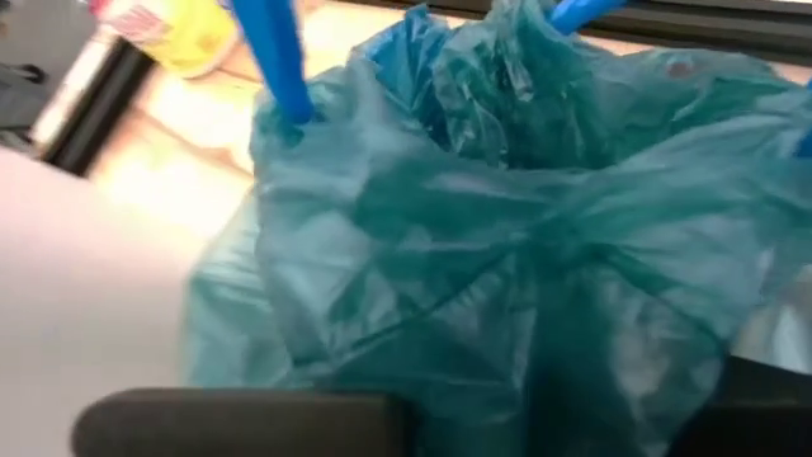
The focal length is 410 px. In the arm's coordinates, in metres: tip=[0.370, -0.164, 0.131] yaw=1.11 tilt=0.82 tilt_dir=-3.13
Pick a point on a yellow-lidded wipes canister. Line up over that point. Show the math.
Yellow-lidded wipes canister: at (184, 31)
Where the gripper would land: (537, 343)
Error right in the image ~ -0.283 m
Error up in the image ~ 0.291 m
Image right, in the arm's axes = (cos(yaw), sin(yaw)) = (cos(1.11), sin(1.11)) = (0.445, 0.896)
Image up, in the arm's axes = (-sin(yaw), cos(yaw)) = (-0.896, 0.445)
Move = error right * image right + error up * image up = -0.283 * (0.445, 0.896) + 0.291 * (-0.896, 0.445) = (-0.387, -0.124) m
Goal = tip + move = (0.370, -0.164) + (-0.387, -0.124) = (-0.017, -0.288) m
Distance to move = sqrt((-0.387)**2 + (-0.124)**2) = 0.406 m
Lined up before moving (within 0.02 m)? 0.406 >= 0.02, so no
